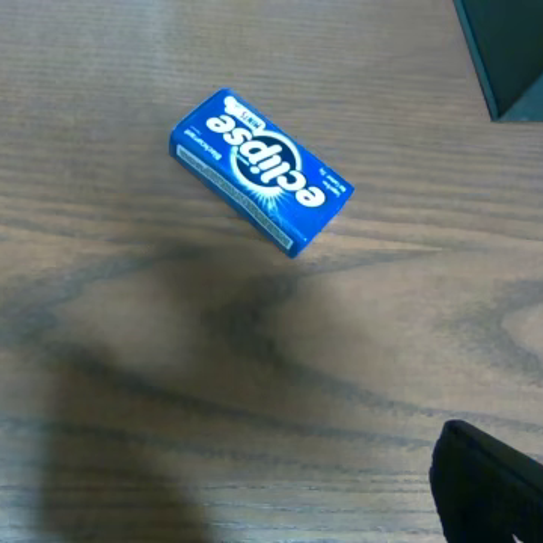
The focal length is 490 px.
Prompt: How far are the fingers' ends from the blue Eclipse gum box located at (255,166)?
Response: about 14 cm

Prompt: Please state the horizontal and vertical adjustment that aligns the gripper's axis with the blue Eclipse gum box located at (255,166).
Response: right by 2 cm and up by 2 cm

